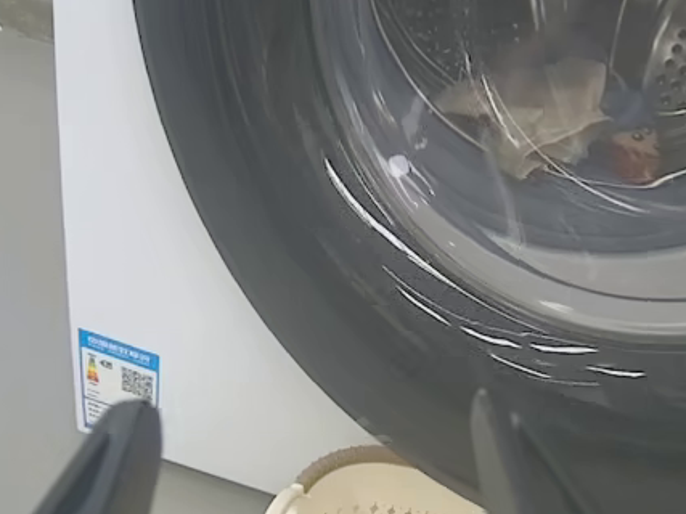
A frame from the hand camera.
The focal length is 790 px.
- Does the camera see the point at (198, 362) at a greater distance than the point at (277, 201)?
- Yes.
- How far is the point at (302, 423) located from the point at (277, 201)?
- ~0.192 metres.
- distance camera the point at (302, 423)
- ~0.560 metres.
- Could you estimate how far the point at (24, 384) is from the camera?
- ~0.686 metres.
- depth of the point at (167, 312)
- ~0.539 metres.
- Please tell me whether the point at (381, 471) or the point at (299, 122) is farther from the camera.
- The point at (381, 471).
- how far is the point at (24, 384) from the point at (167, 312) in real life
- ~0.229 metres.
